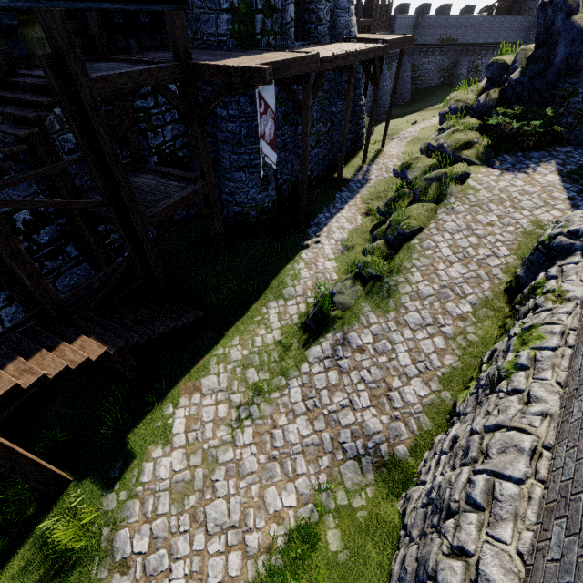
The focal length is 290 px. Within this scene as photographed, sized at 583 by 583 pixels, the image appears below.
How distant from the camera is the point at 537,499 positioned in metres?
2.97

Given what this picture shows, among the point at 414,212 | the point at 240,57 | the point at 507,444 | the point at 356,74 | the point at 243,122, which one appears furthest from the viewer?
the point at 356,74

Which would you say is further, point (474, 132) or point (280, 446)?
point (474, 132)

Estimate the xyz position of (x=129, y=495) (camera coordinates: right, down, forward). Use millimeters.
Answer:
(-3198, 4027, 5766)

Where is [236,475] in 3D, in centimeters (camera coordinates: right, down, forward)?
(-115, 383, 609)

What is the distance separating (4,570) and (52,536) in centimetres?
107

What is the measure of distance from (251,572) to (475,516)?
3.97 m

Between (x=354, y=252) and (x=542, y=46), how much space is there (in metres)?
13.3

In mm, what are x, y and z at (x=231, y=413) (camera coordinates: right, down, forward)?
(-1426, 2907, 6969)

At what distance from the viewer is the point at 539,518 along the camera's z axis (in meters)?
2.83

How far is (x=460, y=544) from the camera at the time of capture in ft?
9.83

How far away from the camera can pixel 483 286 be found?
26.7 ft

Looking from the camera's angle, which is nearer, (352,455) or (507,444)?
(507,444)

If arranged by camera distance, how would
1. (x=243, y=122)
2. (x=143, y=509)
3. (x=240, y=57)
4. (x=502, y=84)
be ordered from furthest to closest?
(x=502, y=84) > (x=243, y=122) > (x=240, y=57) > (x=143, y=509)

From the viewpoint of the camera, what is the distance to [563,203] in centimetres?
956

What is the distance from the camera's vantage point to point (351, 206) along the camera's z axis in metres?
14.5

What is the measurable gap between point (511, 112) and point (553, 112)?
1464 mm

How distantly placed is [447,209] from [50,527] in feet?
43.8

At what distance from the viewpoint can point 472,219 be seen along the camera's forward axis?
978cm

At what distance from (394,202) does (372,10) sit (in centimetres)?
2111

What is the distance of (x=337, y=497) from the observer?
5789mm

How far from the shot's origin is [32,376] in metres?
5.03
